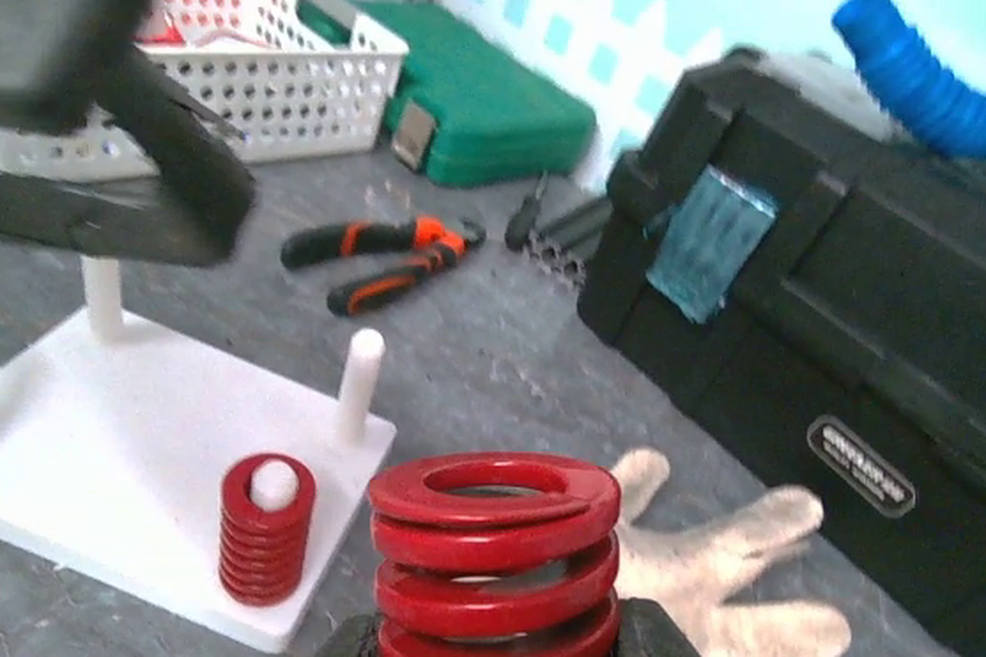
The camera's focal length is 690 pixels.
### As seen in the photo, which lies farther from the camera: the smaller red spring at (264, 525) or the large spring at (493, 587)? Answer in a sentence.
Of the smaller red spring at (264, 525) and the large spring at (493, 587), the camera is farther from the smaller red spring.

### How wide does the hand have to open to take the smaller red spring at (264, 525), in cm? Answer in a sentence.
A gripper closing on the smaller red spring at (264, 525) needs an opening of about 2.7 centimeters.

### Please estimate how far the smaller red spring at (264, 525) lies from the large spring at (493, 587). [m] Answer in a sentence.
distance from the smaller red spring at (264, 525) to the large spring at (493, 587) is roughly 0.156 meters

